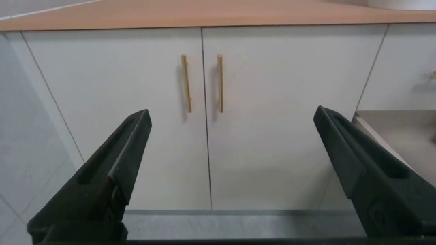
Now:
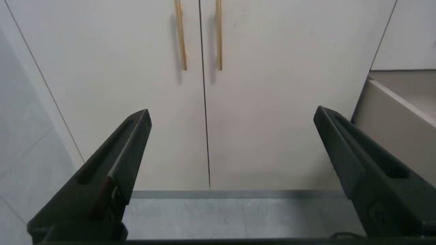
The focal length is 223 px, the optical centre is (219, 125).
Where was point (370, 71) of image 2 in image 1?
[357, 109]
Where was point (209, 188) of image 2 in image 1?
[210, 208]
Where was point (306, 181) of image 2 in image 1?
[301, 201]
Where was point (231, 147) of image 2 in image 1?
[231, 173]
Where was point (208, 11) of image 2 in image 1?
[211, 64]
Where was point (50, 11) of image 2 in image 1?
[69, 63]
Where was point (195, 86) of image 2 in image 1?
[199, 123]
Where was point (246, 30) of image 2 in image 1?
[245, 78]
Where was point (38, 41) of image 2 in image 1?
[58, 86]
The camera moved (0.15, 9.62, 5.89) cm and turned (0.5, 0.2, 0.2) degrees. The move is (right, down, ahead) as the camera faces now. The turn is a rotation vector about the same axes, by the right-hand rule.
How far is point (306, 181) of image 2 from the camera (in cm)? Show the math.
Match in image 1: (301, 201)
Lens distortion: small
With the camera's turn undone = (301, 201) rotated by (-0.5, -0.2, -0.2) degrees = (301, 203)
Parallax in y = 203 - 181 = 22 px
Pixels from centre = 203 - 125 = 78 px
Depth = (focal length * move down - pixels from centre * move ahead) / parallax = (223 * 9.62 - 78 * 5.89) / 22 = (2145.26 - 459.42) / 22 = 1685.84 / 22 = 76.6 cm
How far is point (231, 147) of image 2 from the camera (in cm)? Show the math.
Match in image 1: (231, 173)
Lens distortion: small
With the camera's turn undone = (231, 173) rotated by (-0.5, -0.2, -0.2) degrees = (230, 175)
Parallax in y = 175 - 147 = 28 px
Pixels from centre = 175 - 125 = 50 px
Depth = (focal length * move down - pixels from centre * move ahead) / parallax = (223 * 9.62 - 50 * 5.89) / 28 = (2145.26 - 294.5) / 28 = 1850.76 / 28 = 66.1 cm
